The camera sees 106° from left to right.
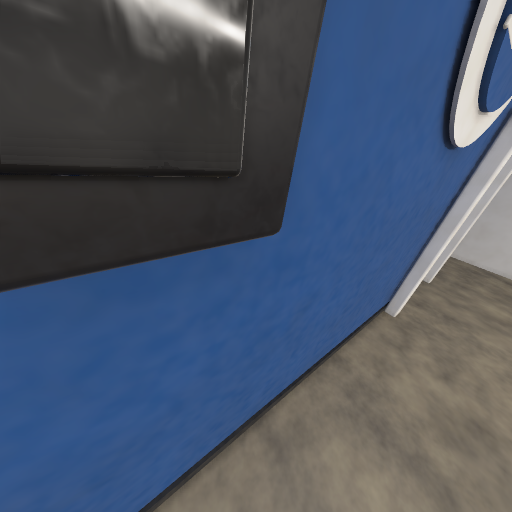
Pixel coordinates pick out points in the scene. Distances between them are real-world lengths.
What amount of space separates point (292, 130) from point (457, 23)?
68.8 centimetres

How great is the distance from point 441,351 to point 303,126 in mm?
2520

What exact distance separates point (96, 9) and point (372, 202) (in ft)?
2.679

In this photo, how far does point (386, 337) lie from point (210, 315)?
6.908 ft

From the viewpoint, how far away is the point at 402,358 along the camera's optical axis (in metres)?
1.717

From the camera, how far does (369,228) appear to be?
2.735 ft

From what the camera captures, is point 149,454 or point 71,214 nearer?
point 71,214

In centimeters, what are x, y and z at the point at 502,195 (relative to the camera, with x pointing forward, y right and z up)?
(318.8, 412.2, 101.2)

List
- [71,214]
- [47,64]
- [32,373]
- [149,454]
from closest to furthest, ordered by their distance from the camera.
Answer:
[47,64] → [71,214] → [32,373] → [149,454]

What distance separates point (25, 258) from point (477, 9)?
1145mm

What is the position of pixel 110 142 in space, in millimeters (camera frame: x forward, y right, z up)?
(161, -123, 96)

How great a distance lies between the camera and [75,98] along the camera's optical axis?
13.9 cm

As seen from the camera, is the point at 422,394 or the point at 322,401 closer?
the point at 322,401

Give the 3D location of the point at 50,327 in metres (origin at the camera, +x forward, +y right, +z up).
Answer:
(0.286, -0.309, -0.107)

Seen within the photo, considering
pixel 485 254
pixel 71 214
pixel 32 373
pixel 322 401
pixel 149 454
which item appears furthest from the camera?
pixel 485 254

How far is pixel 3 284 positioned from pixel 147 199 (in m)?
0.154

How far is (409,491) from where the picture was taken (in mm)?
1025

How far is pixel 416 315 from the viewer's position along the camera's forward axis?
87.77 inches

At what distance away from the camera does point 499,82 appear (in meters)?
0.744

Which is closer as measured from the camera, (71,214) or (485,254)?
(71,214)

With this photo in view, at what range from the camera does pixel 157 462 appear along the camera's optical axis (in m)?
0.709

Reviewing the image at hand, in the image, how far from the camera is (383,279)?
4.923 ft

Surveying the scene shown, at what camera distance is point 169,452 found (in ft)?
2.390
